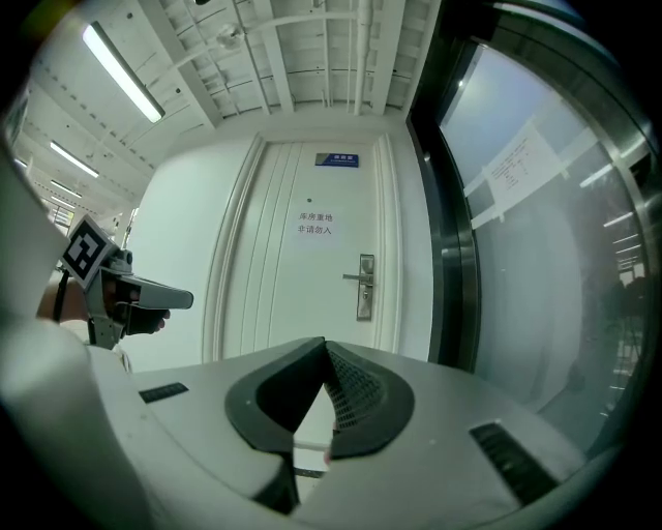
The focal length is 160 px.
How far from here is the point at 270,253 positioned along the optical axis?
0.82 meters

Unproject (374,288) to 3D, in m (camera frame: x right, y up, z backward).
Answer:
(0.227, -0.122, -0.761)

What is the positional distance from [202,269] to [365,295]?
92.9cm

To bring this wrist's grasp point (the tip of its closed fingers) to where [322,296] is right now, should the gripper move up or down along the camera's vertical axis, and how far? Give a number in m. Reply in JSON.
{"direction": "down", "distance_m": 0.109}

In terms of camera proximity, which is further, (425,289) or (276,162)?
(276,162)

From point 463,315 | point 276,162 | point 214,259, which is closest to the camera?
point 463,315

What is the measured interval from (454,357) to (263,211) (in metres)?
1.31

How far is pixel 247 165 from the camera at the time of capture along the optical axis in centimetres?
91.4

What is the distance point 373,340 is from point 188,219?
1369 mm

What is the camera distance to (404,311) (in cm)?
70.5

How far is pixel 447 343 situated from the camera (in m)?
0.60

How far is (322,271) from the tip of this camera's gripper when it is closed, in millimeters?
688

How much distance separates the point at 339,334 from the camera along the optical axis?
72.4 centimetres

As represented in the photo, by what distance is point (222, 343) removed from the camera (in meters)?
0.71

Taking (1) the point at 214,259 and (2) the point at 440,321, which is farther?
(1) the point at 214,259

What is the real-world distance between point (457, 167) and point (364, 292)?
91.5 centimetres

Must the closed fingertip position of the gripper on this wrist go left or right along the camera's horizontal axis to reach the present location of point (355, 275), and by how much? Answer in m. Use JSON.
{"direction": "right", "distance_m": 0.136}

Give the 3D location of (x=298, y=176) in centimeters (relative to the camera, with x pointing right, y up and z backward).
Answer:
(-20.4, 57.1, -92.8)

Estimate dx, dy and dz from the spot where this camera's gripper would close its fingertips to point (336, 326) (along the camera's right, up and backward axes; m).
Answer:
(0.041, -0.253, -0.627)

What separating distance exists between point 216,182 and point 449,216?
1.52m

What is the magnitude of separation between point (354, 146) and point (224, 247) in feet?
3.66

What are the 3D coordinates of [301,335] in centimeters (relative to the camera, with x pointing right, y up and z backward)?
(-14.0, -35.6, -72.7)

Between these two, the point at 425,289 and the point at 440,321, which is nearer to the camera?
the point at 440,321

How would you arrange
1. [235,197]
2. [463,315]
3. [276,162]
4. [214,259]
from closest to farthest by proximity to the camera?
[463,315] → [214,259] → [235,197] → [276,162]

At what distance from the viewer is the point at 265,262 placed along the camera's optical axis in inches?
31.90

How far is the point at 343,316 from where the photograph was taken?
2.440 ft

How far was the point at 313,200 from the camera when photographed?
0.89 metres
